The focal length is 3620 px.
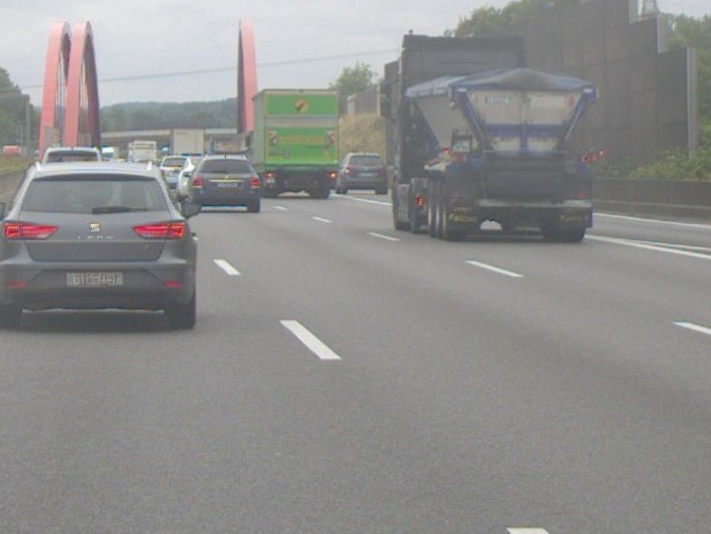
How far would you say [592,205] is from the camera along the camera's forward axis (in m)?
60.8

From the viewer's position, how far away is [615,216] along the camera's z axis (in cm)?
6123

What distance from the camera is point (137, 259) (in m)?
28.4

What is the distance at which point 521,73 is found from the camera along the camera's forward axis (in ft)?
199

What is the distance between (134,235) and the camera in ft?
93.2

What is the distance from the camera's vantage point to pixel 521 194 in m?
61.2

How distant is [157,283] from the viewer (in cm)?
2811

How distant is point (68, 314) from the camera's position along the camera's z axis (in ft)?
94.4

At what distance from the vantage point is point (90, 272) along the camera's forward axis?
28.3 m
